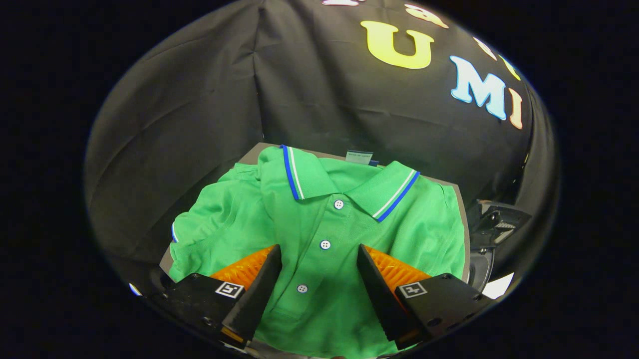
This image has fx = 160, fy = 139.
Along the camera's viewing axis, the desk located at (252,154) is twenty-seven centimetres out.
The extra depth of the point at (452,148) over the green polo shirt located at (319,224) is forty-six centimetres.
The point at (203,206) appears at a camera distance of seventeen centimetres.
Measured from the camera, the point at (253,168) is twenty-three centimetres away.
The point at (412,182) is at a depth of eighteen centimetres.
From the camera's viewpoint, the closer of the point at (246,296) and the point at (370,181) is the point at (246,296).
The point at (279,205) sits seventeen centimetres from the camera.
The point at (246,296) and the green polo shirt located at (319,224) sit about eleven centimetres from each other.
